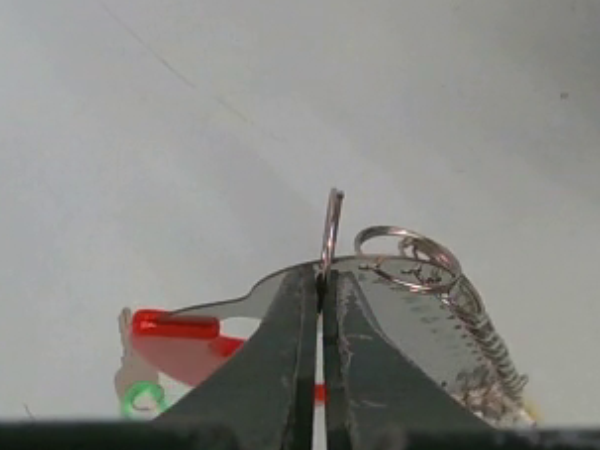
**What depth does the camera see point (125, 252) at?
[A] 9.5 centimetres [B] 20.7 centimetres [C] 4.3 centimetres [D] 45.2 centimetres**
D

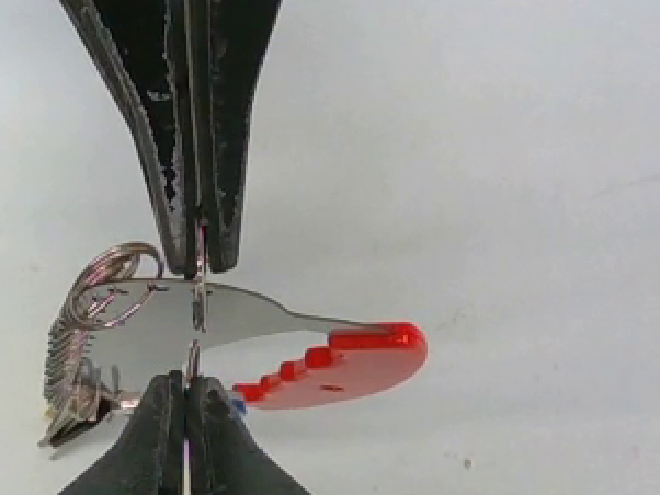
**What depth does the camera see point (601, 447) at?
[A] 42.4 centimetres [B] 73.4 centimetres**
A

